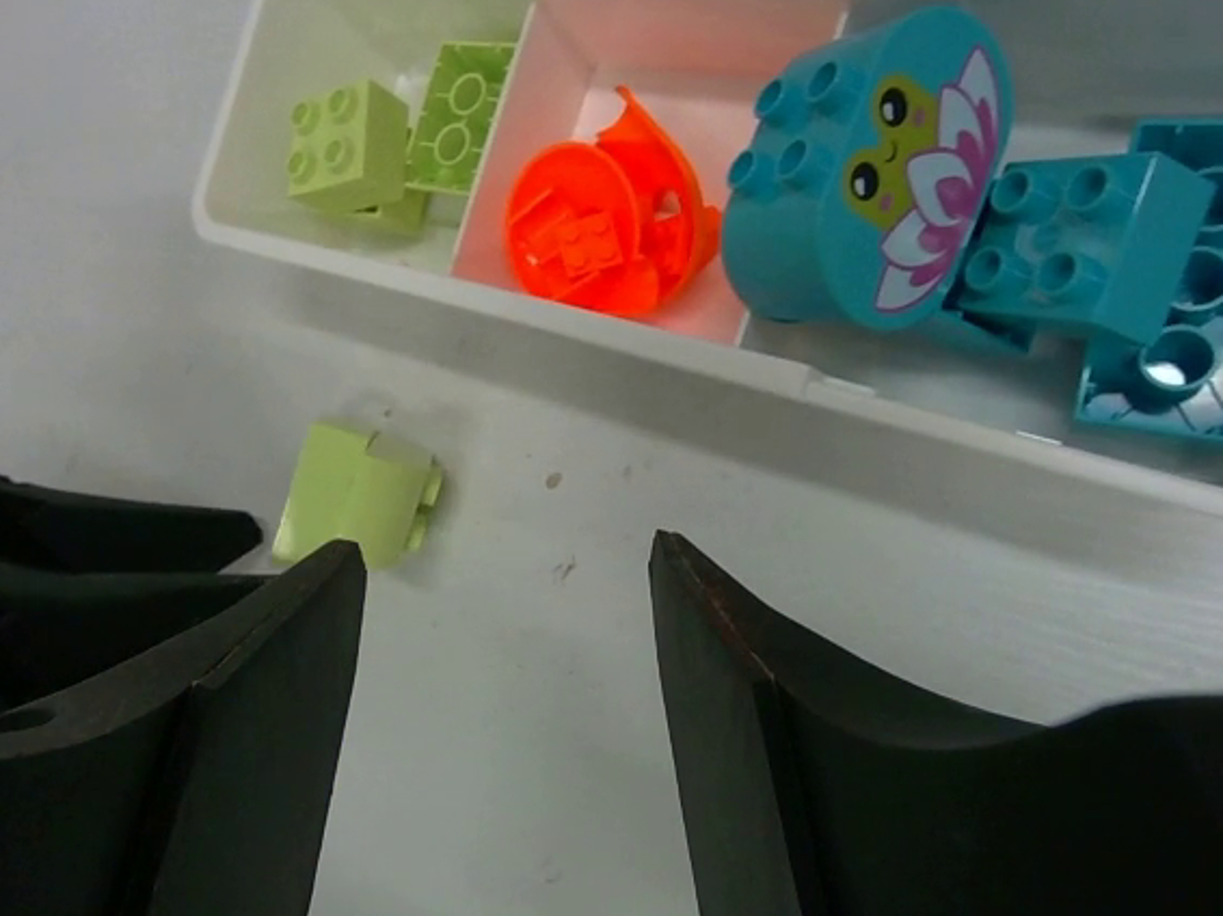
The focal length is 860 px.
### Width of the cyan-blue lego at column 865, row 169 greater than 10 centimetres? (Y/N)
N

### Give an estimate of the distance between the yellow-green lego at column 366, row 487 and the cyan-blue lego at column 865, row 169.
Approximately 15.9 centimetres

